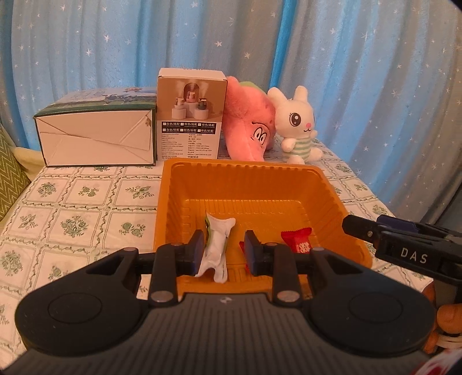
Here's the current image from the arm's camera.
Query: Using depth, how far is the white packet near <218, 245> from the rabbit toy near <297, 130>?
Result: about 0.308 meters
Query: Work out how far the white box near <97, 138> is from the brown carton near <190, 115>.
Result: about 0.196 meters
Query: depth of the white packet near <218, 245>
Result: about 0.269 meters
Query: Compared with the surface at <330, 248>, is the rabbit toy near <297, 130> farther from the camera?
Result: yes
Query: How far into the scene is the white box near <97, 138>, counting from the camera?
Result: about 0.368 meters
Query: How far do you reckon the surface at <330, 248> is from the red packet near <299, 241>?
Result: about 0.063 meters
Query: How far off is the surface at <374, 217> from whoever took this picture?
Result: about 0.388 meters
